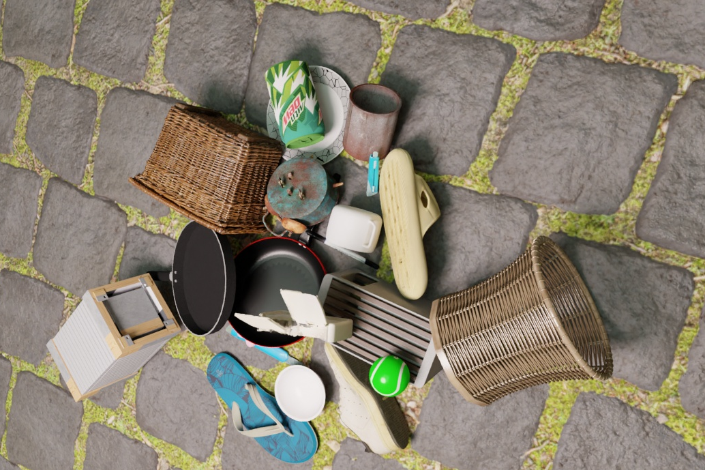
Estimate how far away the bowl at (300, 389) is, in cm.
122.6
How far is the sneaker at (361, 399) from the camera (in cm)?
116.2
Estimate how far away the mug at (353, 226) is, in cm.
112.0
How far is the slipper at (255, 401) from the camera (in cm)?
126.9
